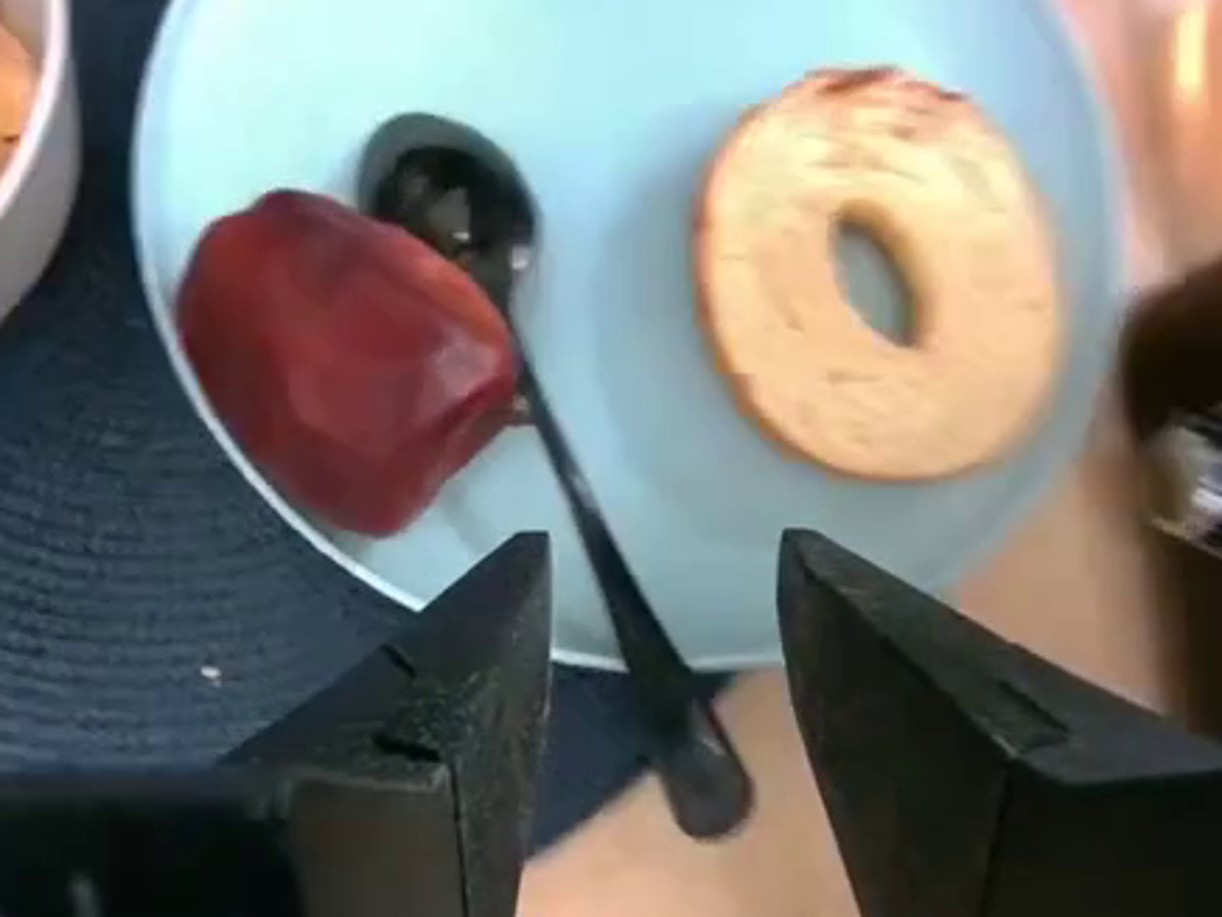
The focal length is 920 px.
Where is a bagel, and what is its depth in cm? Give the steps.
Position in the image: (873, 152)
Endpoints: (847, 70), (905, 478)
Apparent size = sqrt((905 - 847)^2 + (478 - 70)^2) = 412 px
Physical size ≈ 10.9 cm
Depth = focal length * physical size / apparent size = 920 * 10.9 / 412 = 24.3 cm
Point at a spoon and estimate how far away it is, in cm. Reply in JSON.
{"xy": [444, 189], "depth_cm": 22.2}
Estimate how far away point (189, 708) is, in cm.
22.1
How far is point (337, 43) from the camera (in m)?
0.26
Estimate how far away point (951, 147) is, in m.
0.24
